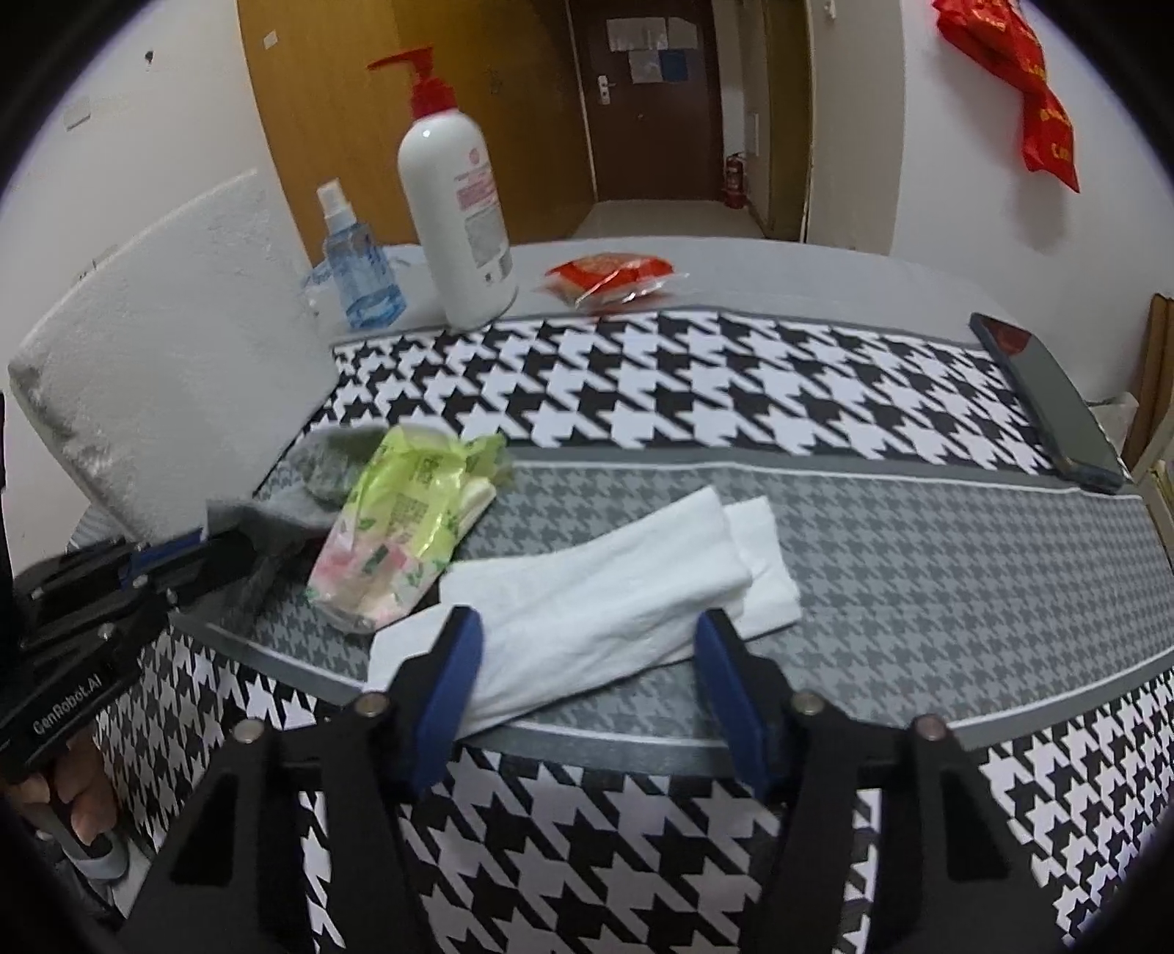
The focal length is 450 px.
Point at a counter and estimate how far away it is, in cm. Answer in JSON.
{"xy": [918, 558], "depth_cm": 13.3}
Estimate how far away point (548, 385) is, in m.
0.222
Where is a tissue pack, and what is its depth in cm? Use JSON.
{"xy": [397, 536], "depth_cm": 13.6}
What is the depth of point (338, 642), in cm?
14.4
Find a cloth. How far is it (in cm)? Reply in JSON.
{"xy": [610, 602], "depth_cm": 11.9}
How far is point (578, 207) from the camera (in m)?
2.623
